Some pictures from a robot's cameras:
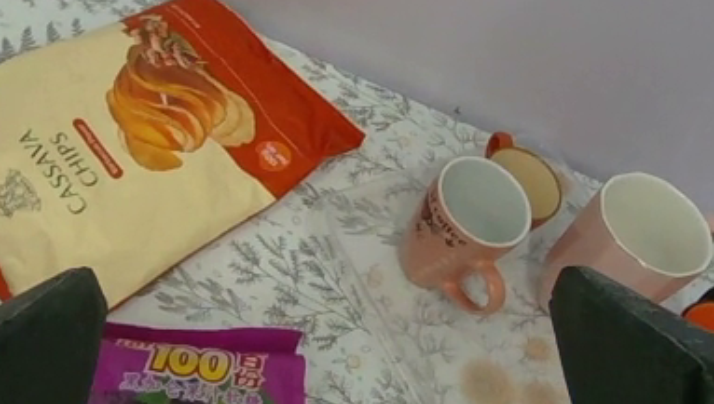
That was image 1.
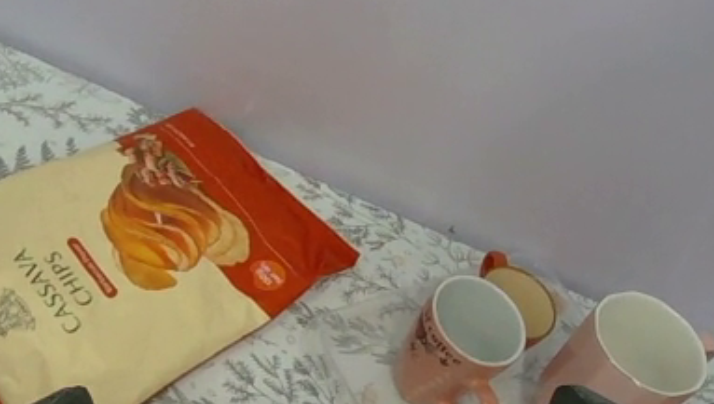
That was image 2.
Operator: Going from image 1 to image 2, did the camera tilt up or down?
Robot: up
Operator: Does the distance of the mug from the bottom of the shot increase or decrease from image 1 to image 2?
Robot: decrease
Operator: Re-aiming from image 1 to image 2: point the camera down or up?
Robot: up
